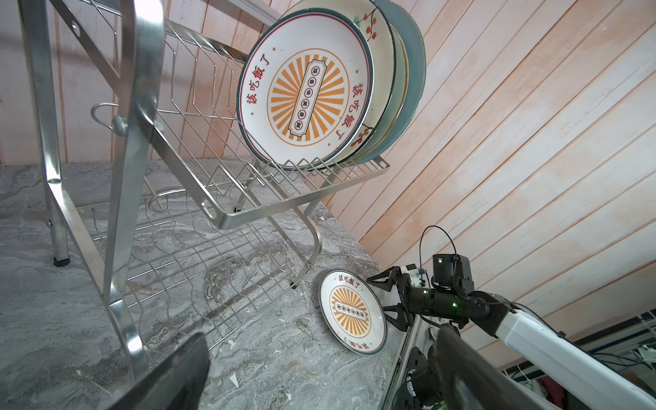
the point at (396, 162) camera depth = 0.764 m
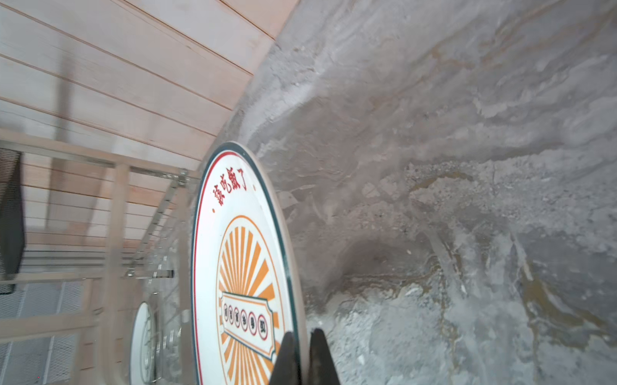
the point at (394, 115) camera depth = 0.206 m
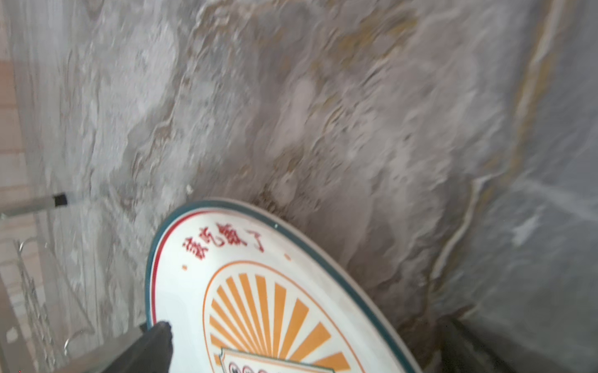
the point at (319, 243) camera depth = 0.124 m
